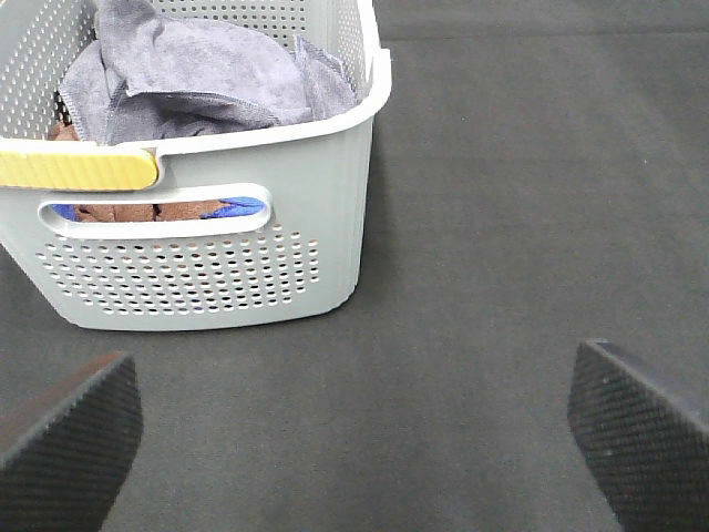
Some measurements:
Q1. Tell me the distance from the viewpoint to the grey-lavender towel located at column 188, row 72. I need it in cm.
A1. The depth is 51.1 cm.

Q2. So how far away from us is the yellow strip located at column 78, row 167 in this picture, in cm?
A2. Depth: 25.9 cm.

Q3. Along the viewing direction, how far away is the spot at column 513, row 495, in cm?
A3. 34.2 cm, roughly.

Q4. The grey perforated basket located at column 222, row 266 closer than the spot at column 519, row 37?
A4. yes

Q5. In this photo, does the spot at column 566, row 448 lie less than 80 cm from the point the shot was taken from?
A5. yes

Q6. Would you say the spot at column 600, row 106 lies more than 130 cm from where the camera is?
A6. no

